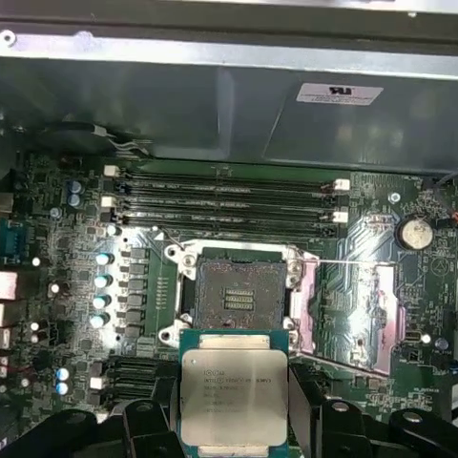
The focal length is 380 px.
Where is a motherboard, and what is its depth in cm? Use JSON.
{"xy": [143, 250], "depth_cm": 25.4}
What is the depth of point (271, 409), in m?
0.15
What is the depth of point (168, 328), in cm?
25.1
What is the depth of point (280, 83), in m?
0.14
